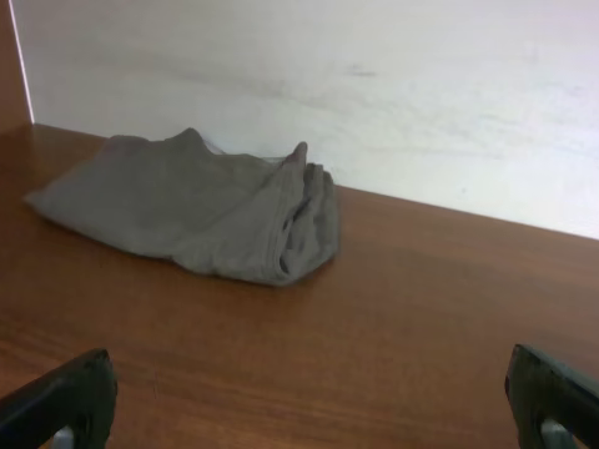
Operator: What is the distance between the camera and point (221, 101)? (in cm) A rough figure will do.
Robot: It's about 61 cm away.
Operator: what is distance of point (80, 84) to the camera
(in cm) A rough figure will do.
Robot: Roughly 65 cm.
Operator: the camera and point (493, 89) more than 20 cm apart?
Robot: Yep.
Operator: What's the distance to point (367, 176) from the camera position? (in cm) A rough figure will do.
Robot: That's 62 cm.
Operator: What depth would a depth sensor at the camera report for point (172, 105)? (in cm) A rough figure will do.
Robot: About 63 cm.
Operator: Please tell me the depth of point (130, 245) as seen from the camera. (in cm) A rough figure will do.
Robot: Estimated at 40 cm.
